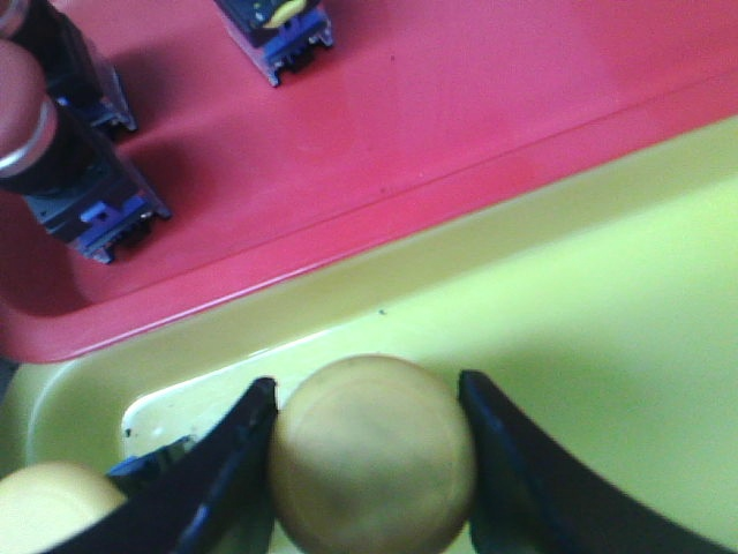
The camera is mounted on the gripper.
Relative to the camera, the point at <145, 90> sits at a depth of nine inches.
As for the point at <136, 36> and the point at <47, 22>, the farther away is the point at <136, 36>.
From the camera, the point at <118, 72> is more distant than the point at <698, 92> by two inches.
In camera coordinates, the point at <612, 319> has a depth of seven inches.
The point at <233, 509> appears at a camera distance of three inches.
